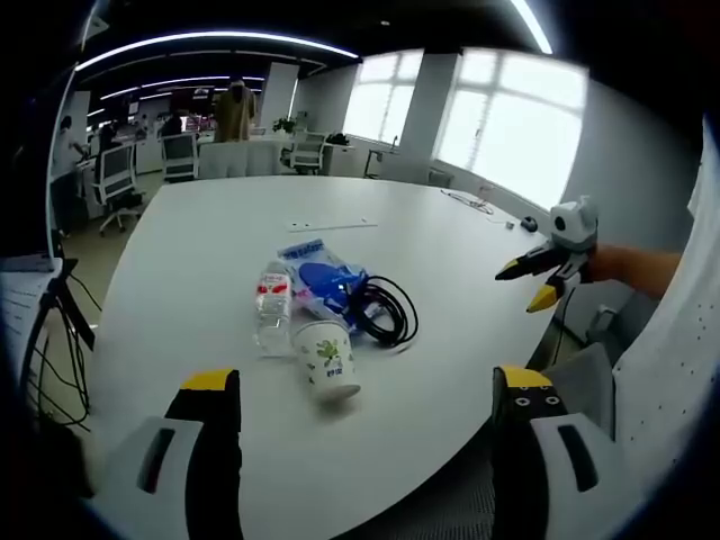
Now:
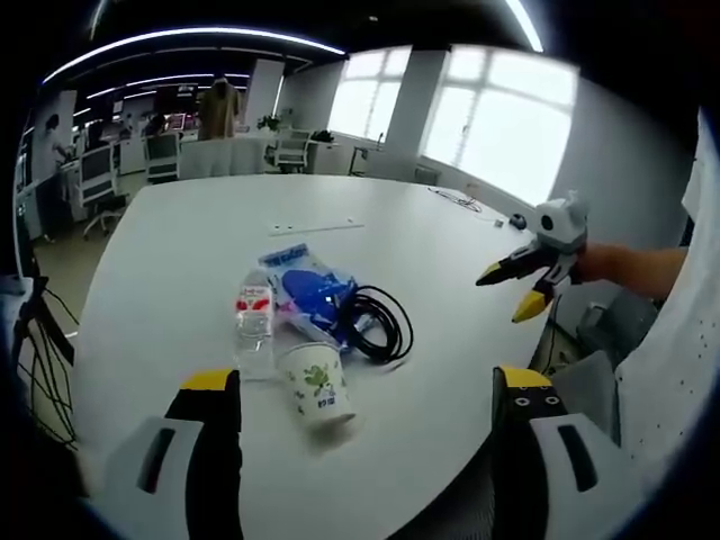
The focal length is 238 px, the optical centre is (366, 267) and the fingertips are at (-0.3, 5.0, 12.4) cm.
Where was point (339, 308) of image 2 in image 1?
[350, 295]
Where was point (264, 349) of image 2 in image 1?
[282, 327]
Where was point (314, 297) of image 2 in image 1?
[328, 286]
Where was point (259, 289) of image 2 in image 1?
[278, 276]
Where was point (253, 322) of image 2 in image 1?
[272, 303]
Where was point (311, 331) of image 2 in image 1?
[324, 313]
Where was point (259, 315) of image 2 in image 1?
[277, 297]
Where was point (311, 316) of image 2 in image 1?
[324, 300]
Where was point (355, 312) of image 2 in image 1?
[364, 300]
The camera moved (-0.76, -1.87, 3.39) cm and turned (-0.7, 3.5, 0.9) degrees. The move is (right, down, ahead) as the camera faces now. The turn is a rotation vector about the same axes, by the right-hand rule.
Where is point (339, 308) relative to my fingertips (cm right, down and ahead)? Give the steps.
In image 1: (350, 295)
Lens distortion: too large to triangulate
Estimated depth ≈ 32.4 cm
Right of the camera ≈ -3.8 cm
Down from the camera ≈ 5.7 cm
Offset = (right, down, depth) - fingertips = (-3.8, 5.7, 32.4) - (-0.3, 5.0, 12.4) = (-3.5, 0.7, 20.0) cm
Would closing now pinch that exact spot? no
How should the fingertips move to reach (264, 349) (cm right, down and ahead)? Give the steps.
In image 1: (282, 327)
Lens distortion: too large to triangulate
Estimated depth ≈ 24.3 cm
Right of the camera ≈ -11.6 cm
Down from the camera ≈ 9.3 cm
Offset = (right, down, depth) - fingertips = (-11.6, 9.3, 24.3) - (-0.3, 5.0, 12.4) = (-11.3, 4.3, 11.9) cm
Would closing now pinch that exact spot? no
